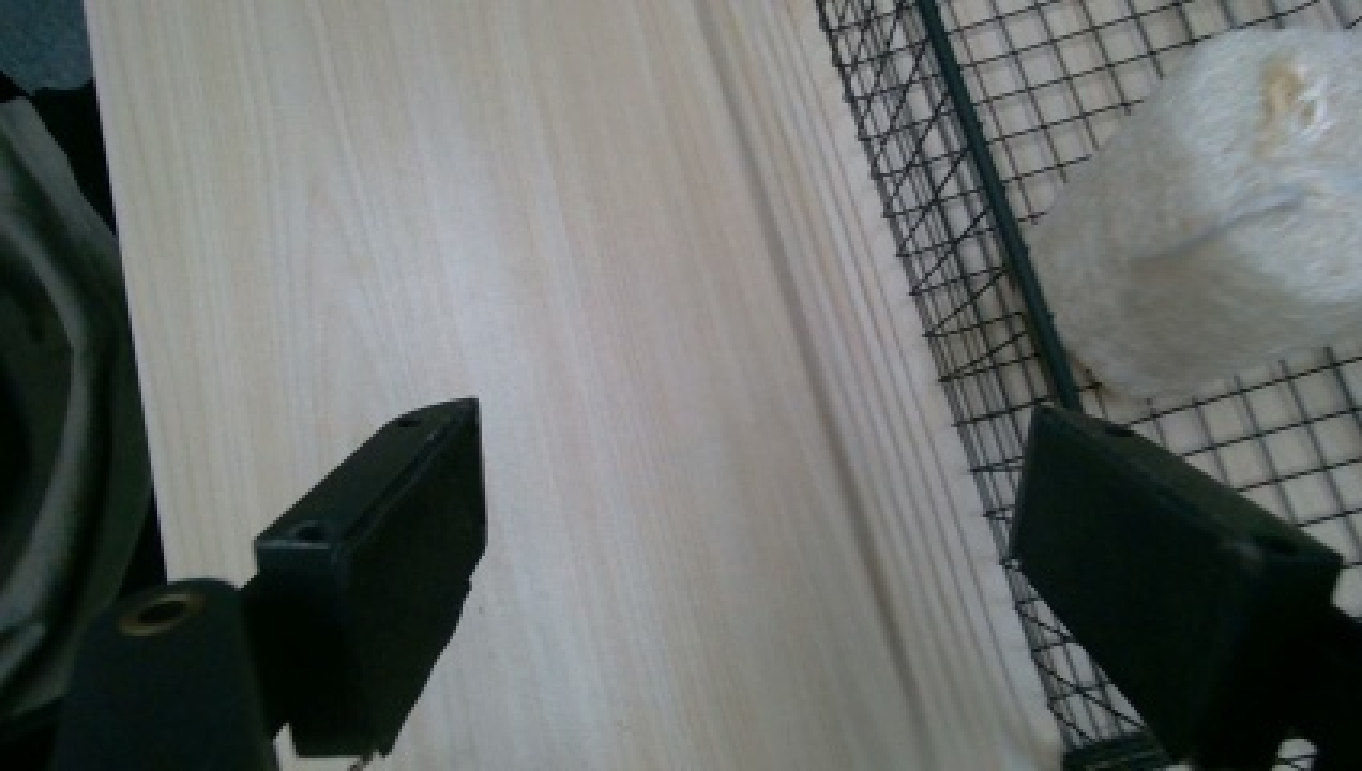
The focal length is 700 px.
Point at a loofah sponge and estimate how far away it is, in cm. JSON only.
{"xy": [1199, 232], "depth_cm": 12.5}
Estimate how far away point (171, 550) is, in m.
0.21
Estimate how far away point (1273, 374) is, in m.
0.20
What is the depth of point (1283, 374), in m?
0.20
